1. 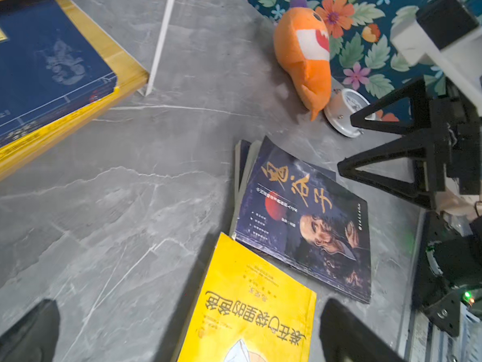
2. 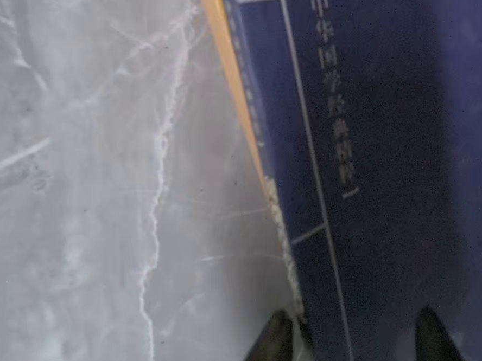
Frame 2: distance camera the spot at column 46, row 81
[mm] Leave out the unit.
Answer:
139
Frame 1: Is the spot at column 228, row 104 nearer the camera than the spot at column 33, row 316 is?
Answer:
no
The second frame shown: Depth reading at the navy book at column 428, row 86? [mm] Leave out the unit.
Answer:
82
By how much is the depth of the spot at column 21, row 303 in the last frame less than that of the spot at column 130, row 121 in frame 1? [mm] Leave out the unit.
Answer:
212
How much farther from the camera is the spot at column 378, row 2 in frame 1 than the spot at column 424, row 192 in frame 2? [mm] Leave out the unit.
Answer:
524
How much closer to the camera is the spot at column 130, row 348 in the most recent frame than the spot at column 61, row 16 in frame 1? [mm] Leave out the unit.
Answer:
106
